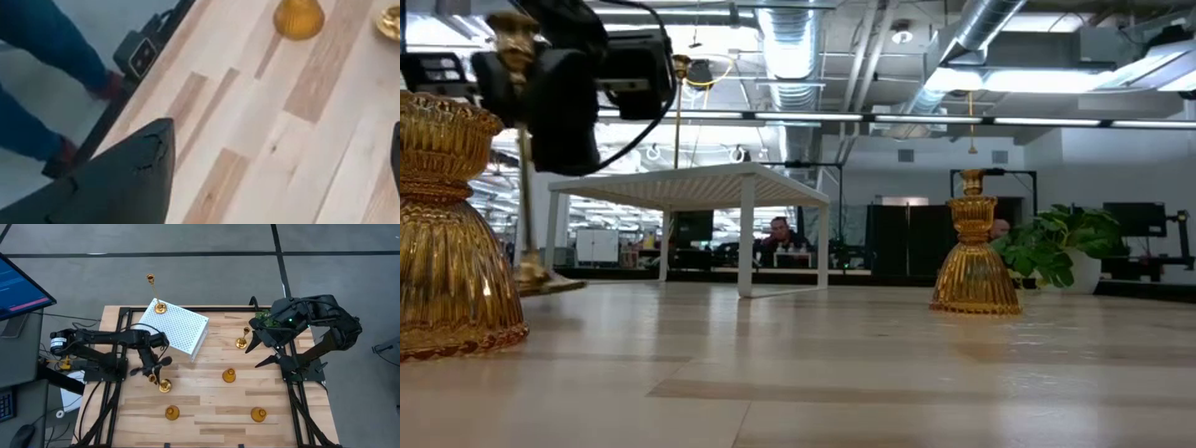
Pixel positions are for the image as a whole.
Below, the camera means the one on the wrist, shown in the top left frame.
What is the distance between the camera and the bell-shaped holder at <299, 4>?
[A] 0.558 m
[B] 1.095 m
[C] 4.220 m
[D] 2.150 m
A

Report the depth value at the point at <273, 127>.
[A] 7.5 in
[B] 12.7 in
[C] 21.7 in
C

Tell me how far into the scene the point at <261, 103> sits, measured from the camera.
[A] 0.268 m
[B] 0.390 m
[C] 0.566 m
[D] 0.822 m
C

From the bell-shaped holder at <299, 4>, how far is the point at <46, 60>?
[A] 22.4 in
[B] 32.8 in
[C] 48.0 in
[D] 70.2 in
B

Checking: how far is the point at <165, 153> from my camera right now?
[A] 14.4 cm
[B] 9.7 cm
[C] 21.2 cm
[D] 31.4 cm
B

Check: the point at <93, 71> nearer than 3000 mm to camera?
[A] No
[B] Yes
B

